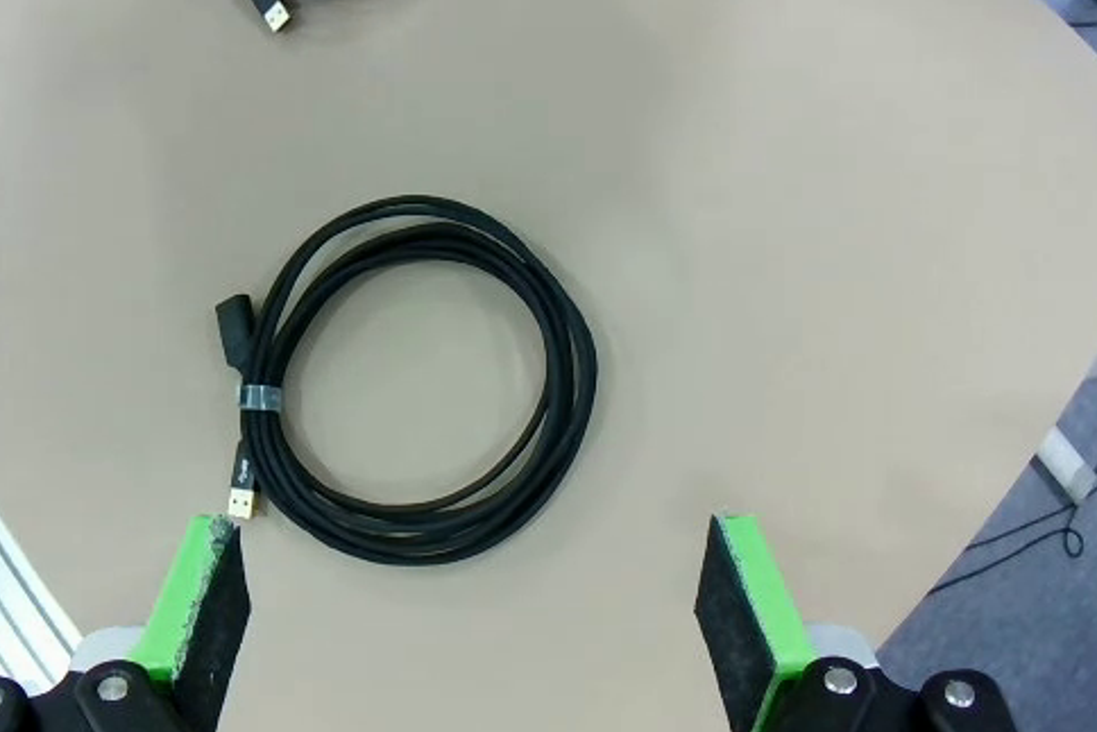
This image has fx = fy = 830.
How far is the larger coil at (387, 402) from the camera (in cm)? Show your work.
Physical span ≈ 15.5 cm
Endpoints: (264, 498), (553, 275)
Span in pixels = √((553 - 264)² + (498 - 275)²) = 365 px
Depth = focal length × physical span / span in pixels = 830 × 15.5 / 365 = 35.2 cm
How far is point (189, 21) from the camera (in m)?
0.42
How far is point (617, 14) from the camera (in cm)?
37.8
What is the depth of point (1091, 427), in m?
1.03
